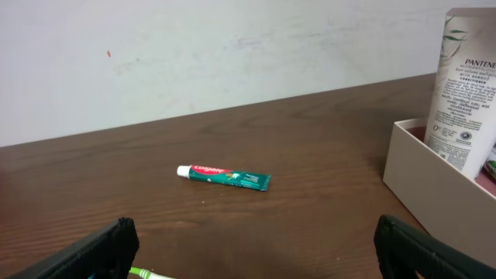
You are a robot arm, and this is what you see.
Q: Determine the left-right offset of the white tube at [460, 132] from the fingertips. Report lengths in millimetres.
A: Right 186 millimetres.
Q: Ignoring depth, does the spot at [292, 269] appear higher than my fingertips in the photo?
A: No.
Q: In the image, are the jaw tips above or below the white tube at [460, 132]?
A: Below.
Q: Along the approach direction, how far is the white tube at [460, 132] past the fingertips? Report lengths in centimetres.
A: 13.0 centimetres.
